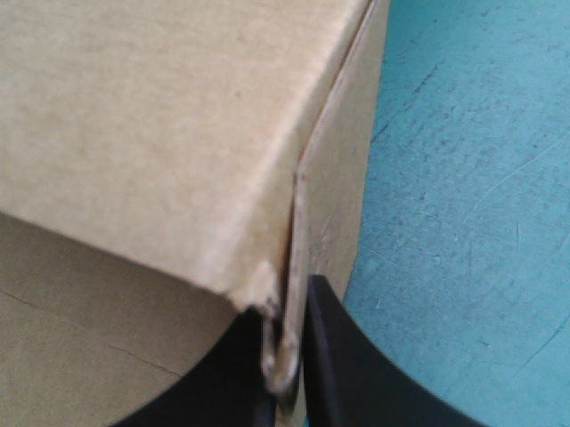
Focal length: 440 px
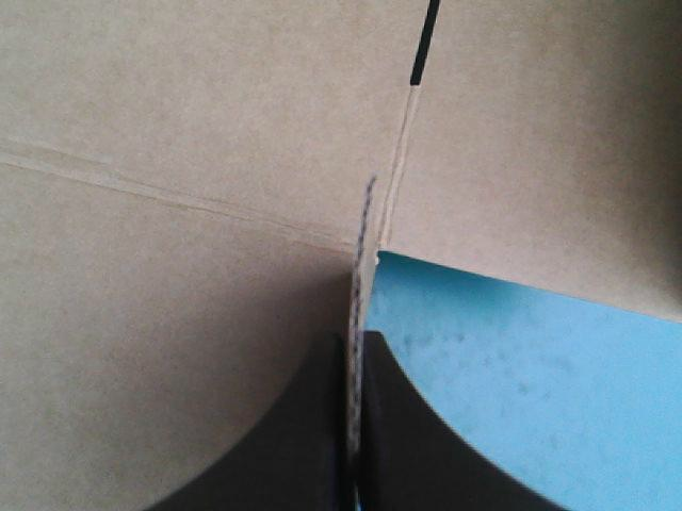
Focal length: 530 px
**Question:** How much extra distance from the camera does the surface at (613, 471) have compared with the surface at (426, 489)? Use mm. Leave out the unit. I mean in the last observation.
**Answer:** 164

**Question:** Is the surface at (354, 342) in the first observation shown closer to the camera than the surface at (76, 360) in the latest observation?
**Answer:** yep

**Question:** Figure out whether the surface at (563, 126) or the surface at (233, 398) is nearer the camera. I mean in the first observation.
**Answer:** surface at (233, 398)

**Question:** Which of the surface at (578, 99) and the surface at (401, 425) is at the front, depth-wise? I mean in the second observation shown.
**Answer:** surface at (401, 425)

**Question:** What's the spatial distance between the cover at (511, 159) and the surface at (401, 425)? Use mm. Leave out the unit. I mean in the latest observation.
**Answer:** 180

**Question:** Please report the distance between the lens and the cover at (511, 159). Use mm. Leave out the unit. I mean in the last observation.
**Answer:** 236

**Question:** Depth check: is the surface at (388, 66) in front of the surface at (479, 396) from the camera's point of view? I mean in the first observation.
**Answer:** nope

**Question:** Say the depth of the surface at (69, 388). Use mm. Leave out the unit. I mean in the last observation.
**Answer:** 187

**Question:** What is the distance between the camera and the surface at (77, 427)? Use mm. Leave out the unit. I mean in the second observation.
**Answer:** 185

